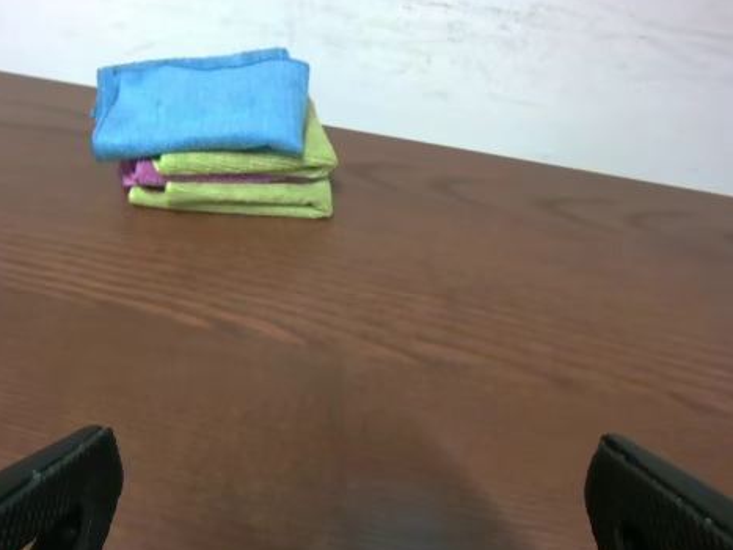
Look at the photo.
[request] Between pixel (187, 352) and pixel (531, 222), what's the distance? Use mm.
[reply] 338 millimeters.
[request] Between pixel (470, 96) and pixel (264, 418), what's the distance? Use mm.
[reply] 469 millimeters.
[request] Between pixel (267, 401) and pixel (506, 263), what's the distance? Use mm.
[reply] 238 millimeters.
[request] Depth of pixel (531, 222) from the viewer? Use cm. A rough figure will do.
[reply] 49 centimeters.
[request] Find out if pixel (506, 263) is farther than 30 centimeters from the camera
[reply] Yes.
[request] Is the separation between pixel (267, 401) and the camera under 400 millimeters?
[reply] Yes.
